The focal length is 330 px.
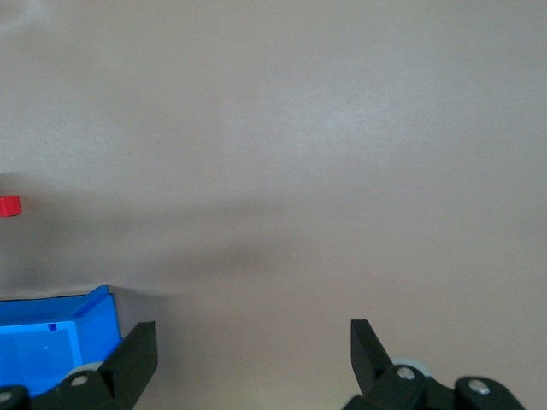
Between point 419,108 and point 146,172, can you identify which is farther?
point 146,172

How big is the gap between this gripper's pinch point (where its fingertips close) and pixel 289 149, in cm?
46.5

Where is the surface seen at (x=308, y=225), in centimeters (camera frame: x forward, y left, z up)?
(62.0, -6.1, -3.7)

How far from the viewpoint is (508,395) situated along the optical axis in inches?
3.64

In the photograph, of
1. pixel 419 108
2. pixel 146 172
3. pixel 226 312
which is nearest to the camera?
pixel 419 108

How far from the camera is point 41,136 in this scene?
612mm

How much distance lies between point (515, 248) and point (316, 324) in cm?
40.0

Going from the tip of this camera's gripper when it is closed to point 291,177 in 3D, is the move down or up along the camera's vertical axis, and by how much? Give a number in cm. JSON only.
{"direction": "up", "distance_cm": 11.3}

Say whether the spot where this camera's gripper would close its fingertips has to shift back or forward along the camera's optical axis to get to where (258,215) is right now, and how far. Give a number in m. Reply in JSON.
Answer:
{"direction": "forward", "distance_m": 0.457}

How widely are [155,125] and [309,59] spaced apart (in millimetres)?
300

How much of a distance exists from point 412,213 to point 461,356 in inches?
12.24

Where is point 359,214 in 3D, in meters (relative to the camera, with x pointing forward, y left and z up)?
(0.612, -0.155, -0.016)

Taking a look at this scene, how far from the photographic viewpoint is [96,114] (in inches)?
23.67

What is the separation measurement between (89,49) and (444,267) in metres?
0.76

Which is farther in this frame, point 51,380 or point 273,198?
point 51,380

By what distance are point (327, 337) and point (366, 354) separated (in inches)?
22.70

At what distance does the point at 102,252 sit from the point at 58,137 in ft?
0.76

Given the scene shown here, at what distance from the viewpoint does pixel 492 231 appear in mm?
607

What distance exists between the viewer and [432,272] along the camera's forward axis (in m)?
0.62

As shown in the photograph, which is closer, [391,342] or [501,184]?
[501,184]

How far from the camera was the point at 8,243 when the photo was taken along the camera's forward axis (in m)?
0.65

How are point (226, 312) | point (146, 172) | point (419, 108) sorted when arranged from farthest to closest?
1. point (226, 312)
2. point (146, 172)
3. point (419, 108)

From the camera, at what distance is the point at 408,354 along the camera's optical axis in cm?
65.5

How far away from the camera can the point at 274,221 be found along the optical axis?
62.1cm

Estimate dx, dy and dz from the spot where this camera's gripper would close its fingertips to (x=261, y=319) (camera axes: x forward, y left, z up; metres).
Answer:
(0.491, 0.018, -0.164)

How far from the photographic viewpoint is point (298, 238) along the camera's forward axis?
62.5cm

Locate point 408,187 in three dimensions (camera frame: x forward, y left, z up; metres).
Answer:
(0.600, -0.241, 0.034)
